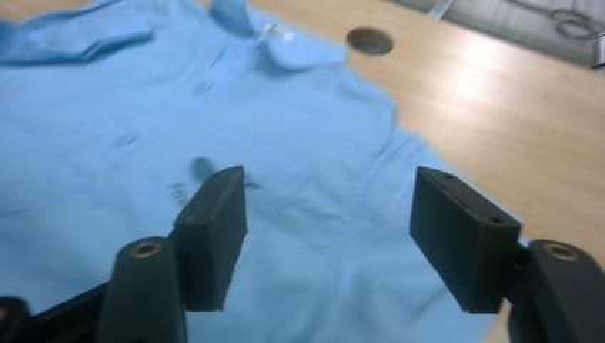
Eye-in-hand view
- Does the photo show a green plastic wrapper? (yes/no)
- No
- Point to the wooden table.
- [514, 107]
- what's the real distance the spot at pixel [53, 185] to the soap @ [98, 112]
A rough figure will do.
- Soap not found
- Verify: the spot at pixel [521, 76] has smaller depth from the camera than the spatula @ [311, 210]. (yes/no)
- No spatula in this image
